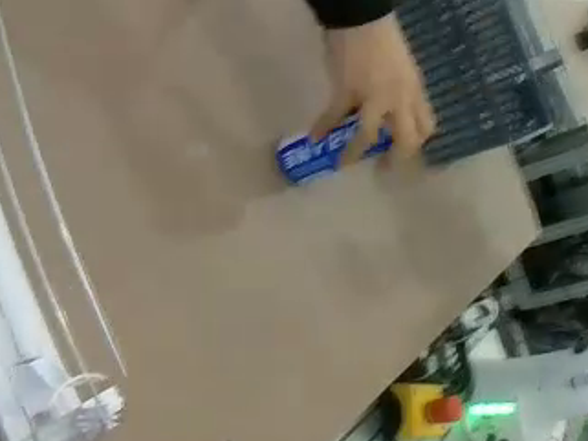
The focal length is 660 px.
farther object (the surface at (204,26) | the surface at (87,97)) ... The surface at (204,26).
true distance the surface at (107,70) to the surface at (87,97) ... 4 cm.
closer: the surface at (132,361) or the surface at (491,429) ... The surface at (132,361).
